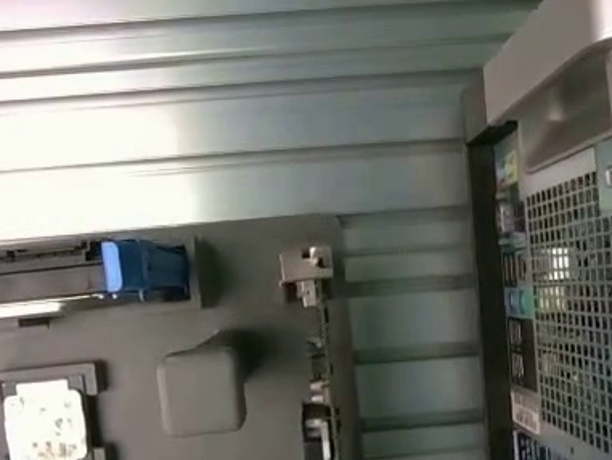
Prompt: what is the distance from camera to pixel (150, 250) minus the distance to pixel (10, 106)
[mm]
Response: -134 millimetres

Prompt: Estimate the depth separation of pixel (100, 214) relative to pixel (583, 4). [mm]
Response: 149 millimetres

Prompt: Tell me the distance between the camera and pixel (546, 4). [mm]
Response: 247 millimetres

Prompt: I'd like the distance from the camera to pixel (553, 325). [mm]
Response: 291 millimetres

